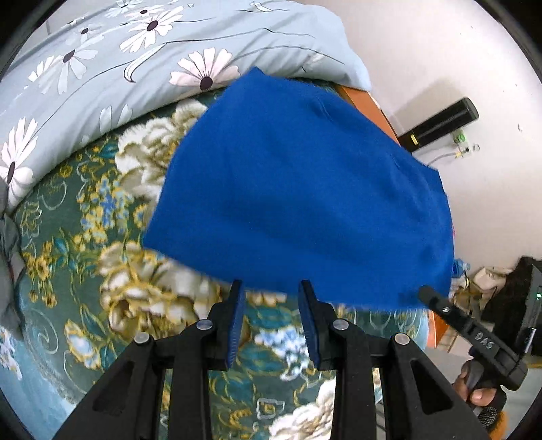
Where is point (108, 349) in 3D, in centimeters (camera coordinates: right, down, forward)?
(-25.1, 18.5, 21.5)

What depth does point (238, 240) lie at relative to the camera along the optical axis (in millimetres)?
155

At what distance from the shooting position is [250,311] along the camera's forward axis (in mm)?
296

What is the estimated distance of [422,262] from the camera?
204mm

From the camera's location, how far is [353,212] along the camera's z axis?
18.1cm

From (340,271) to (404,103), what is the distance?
1.44 meters

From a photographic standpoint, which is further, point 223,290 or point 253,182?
point 223,290

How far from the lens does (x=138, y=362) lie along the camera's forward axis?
0.05m

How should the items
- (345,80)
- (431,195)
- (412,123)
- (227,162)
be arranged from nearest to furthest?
(227,162) → (431,195) → (345,80) → (412,123)

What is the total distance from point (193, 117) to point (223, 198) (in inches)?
10.30

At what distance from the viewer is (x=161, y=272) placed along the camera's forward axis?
267mm

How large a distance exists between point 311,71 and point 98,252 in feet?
1.75

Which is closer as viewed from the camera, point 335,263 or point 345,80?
point 335,263

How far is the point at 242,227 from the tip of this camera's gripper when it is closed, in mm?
50

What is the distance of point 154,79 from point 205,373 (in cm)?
39.0

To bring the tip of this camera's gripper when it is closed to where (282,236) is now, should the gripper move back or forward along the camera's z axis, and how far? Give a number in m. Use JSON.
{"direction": "forward", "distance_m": 0.034}

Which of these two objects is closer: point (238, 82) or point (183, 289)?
point (238, 82)

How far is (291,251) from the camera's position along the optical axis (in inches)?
6.61

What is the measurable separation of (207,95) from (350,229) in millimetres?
351

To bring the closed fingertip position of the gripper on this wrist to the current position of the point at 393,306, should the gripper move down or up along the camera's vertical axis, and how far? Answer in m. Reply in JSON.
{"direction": "down", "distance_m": 0.052}

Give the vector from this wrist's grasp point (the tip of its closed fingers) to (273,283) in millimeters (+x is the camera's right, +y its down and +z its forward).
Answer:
(4, 6, 34)

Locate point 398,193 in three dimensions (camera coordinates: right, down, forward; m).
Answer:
(0.147, -0.044, 0.202)

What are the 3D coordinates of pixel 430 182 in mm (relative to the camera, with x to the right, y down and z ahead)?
(241, -74, 237)

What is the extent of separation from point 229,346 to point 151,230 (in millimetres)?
104

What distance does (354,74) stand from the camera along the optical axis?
385mm

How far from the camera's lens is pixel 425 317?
16.26 inches

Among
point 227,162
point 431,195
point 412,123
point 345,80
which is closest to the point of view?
point 227,162
